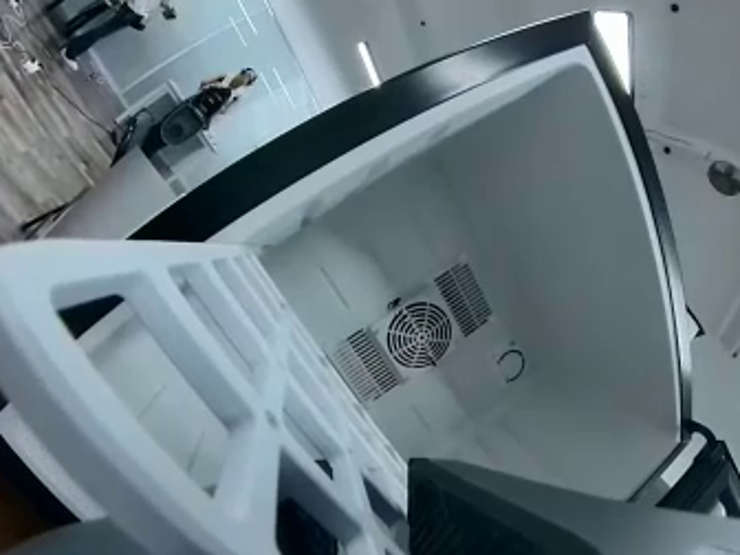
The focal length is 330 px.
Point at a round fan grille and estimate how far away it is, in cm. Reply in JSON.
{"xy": [421, 335], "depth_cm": 39.1}
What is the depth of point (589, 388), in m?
0.351
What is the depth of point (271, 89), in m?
3.375
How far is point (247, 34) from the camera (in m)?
3.009
